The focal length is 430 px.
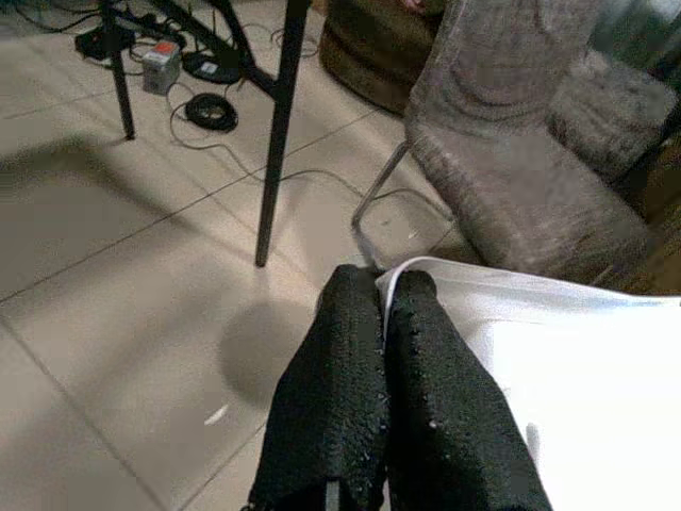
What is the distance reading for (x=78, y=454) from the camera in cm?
74.0

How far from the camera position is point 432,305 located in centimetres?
7.9

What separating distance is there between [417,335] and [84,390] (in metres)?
0.92

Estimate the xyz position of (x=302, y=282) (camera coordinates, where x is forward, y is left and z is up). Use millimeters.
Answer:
(1065, 99, -76)

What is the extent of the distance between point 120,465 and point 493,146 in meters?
0.93

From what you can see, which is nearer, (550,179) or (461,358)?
(461,358)

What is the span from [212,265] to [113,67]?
1.753 ft

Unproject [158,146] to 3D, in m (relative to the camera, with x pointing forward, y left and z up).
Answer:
(1.231, 0.528, 0.299)

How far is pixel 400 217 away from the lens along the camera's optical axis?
1.31m

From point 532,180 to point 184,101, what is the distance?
1083mm

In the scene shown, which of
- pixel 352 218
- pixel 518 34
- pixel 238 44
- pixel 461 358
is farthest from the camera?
pixel 352 218

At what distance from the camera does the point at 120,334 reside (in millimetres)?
875

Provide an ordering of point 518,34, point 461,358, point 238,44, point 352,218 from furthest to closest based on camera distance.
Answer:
point 352,218 → point 518,34 → point 238,44 → point 461,358

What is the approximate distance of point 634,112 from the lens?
1256 millimetres

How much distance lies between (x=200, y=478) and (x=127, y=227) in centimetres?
59.4

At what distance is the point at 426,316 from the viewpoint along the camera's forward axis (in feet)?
0.24

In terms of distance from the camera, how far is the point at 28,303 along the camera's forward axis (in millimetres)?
870

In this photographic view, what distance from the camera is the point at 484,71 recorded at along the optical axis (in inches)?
35.23

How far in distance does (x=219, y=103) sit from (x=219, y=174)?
309mm

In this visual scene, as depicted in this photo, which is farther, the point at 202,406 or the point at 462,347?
the point at 202,406

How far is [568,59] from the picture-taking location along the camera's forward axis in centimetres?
96.1

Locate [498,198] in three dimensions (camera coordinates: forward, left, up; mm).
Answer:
(791, -283, 96)
